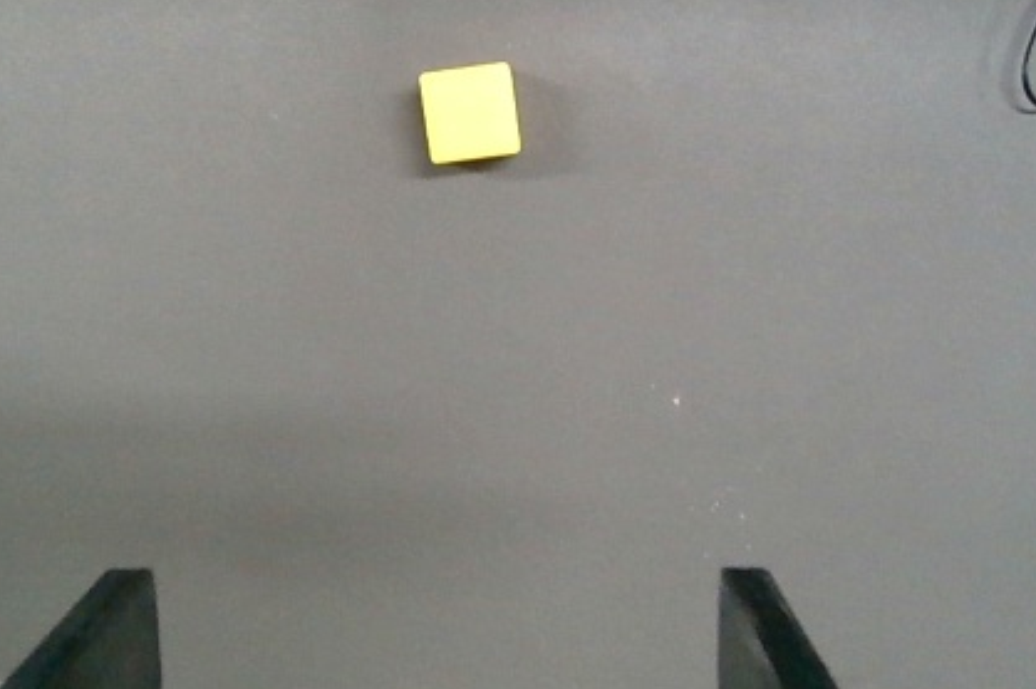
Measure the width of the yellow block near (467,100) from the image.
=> Approximately 5.2 cm.
